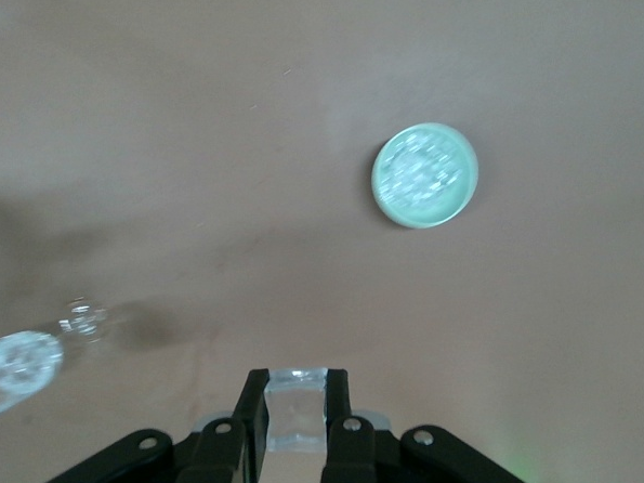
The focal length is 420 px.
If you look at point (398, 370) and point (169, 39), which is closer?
point (169, 39)

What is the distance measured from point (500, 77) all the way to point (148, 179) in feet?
1.71

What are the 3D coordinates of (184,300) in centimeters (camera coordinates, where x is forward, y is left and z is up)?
(64.2, 21.0, -9.0)

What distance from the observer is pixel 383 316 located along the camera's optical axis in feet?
2.10

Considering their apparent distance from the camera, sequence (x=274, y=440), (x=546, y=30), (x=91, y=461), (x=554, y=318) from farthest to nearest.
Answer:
(x=554, y=318) → (x=546, y=30) → (x=274, y=440) → (x=91, y=461)

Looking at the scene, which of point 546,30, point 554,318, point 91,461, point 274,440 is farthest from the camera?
point 554,318

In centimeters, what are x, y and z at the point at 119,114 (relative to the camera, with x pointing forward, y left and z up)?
(59.2, 28.7, 18.1)

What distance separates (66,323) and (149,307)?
0.447 ft

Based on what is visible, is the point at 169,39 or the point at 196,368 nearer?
the point at 169,39

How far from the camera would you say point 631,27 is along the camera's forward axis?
1.842 ft

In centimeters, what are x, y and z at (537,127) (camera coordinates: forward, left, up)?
(58.7, -30.6, 16.2)

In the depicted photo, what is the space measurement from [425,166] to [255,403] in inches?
19.54

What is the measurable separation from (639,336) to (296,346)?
535 millimetres

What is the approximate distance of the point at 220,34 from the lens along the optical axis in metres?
0.57

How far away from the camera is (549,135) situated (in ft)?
1.93

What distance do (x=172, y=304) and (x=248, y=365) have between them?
15.1 cm

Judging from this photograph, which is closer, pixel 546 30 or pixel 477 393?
pixel 546 30

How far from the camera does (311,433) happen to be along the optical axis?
151mm

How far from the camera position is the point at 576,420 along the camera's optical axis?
671 mm

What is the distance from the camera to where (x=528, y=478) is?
2.273 ft

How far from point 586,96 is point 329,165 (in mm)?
372

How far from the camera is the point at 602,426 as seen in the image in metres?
0.67

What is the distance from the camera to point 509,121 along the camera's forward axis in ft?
1.93
